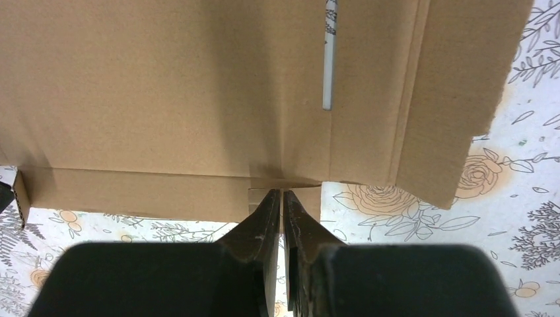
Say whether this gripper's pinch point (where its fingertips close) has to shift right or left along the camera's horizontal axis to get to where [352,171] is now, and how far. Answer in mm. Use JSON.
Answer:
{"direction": "right", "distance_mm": 37}

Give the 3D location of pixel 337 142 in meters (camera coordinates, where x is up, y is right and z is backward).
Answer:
(0.009, 0.027, -0.142)

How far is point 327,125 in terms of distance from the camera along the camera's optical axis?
13.8cm

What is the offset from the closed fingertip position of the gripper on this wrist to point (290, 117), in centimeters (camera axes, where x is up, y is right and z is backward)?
(3.9, 0.5, 1.1)

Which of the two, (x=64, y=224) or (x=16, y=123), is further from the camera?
(x=64, y=224)

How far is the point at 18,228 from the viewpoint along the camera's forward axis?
0.214 metres

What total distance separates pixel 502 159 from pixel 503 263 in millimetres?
132

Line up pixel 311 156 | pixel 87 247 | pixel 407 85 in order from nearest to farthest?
1. pixel 87 247
2. pixel 407 85
3. pixel 311 156

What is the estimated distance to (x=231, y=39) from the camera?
0.407 ft

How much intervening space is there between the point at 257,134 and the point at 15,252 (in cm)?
23.9

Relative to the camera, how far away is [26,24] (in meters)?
0.133

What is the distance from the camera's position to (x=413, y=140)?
0.416ft

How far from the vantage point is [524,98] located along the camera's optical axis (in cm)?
12.2

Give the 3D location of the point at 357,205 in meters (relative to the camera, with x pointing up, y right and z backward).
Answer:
(-0.025, 0.042, -0.162)

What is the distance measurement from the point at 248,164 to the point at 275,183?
0.018 meters

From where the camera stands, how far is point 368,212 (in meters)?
0.163

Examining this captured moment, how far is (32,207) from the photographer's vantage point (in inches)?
7.65

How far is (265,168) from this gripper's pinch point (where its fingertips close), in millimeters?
18

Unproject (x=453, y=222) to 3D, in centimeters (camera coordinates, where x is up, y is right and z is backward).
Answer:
(-3.4, 9.5, -15.8)

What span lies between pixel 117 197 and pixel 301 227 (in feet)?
0.454

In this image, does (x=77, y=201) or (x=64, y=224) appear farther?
(x=64, y=224)

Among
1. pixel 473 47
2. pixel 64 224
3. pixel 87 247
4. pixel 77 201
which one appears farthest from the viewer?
pixel 64 224

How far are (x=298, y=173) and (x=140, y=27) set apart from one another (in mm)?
101

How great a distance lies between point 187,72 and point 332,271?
0.121 metres

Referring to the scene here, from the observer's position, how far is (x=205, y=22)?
0.122 metres

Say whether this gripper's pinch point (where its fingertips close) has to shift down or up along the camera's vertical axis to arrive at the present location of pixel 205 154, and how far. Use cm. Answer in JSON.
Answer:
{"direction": "up", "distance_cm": 2.2}

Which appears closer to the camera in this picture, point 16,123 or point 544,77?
point 544,77
